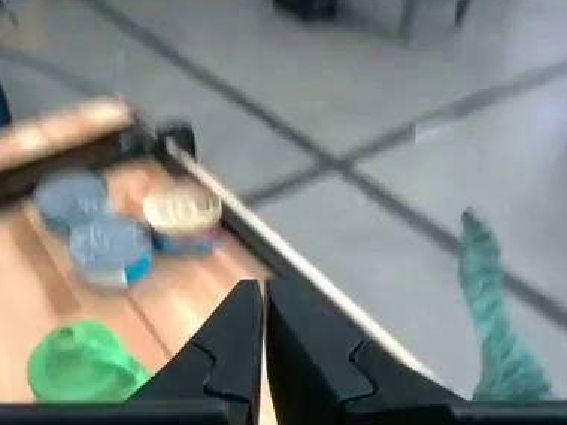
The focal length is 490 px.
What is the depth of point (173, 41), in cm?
329.6
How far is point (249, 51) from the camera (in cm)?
314.2
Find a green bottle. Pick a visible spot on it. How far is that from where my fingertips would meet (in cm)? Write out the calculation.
Where the fingertips would meet: pixel (272, 306), depth: about 10.9 cm
Green bottle: pixel (82, 367), depth: about 23.0 cm
Ahead = object depth - fingertip depth = 23.0 - 10.9 = 12.1 cm
Right of the fingertips: about -7.8 cm
Down from the fingertips: about 5.0 cm
Total distance = sqrt(ahead^2 + right^2 + down^2) = sqrt(12.1^2 + (-7.8)^2 + 5.0^2) = 15.2 cm
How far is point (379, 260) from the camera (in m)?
1.71
